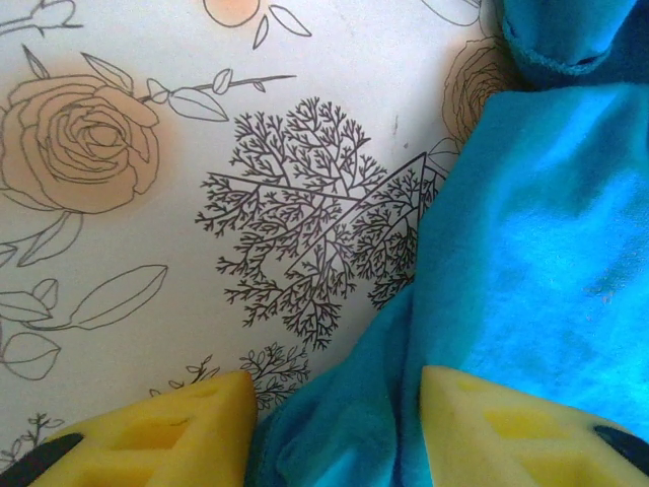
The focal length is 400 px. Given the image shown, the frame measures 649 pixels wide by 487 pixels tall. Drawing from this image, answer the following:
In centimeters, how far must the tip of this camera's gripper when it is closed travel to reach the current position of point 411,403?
1.8

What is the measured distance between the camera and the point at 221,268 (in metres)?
0.088

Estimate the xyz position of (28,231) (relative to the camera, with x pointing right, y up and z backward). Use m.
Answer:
(-0.056, 0.002, -0.073)

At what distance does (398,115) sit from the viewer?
0.336 ft

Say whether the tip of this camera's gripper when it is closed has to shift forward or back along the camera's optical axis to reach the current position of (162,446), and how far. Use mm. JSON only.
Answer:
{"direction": "back", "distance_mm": 22}

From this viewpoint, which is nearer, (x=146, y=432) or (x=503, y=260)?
(x=146, y=432)

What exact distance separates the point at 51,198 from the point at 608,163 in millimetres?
123

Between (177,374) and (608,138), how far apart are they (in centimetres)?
11.7

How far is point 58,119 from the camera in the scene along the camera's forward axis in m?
0.073

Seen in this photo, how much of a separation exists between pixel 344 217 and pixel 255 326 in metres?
0.034

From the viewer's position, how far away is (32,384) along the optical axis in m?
0.076

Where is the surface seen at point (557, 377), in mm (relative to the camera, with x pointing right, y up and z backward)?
(65, -38, -111)

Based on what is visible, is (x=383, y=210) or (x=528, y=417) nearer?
(x=528, y=417)

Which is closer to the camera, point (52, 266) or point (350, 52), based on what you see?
point (52, 266)

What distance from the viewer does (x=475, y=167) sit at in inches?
3.76

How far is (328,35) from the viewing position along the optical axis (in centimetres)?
9.2

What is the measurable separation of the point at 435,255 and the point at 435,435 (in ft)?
0.129

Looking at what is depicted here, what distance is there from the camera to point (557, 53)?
101 millimetres

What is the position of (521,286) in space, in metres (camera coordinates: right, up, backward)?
(0.049, -0.011, -0.099)

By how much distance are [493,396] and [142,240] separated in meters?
0.076

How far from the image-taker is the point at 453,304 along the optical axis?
0.091 m

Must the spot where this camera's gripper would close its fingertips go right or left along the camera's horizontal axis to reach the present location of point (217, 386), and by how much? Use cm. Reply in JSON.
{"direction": "left", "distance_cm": 2.5}

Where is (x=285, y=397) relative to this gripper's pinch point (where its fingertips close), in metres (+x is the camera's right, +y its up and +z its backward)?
(-0.012, -0.004, -0.005)

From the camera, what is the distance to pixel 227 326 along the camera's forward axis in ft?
0.296

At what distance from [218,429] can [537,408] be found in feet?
0.187
